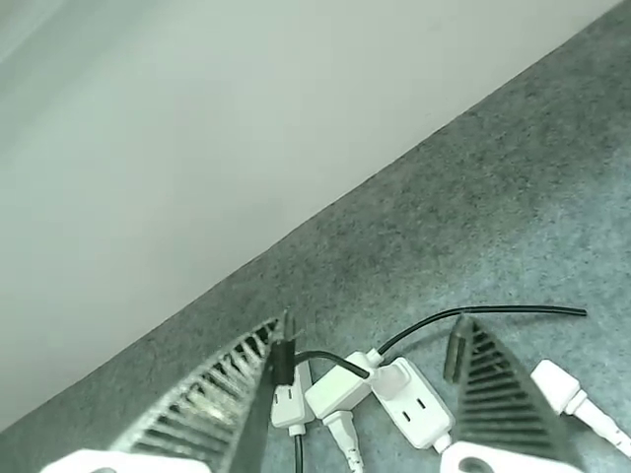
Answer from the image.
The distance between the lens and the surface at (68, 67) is 23.3 centimetres.
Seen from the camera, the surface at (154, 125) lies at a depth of 27.4 centimetres.
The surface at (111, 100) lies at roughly 25.3 centimetres from the camera.
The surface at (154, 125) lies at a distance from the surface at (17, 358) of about 27.5 centimetres.
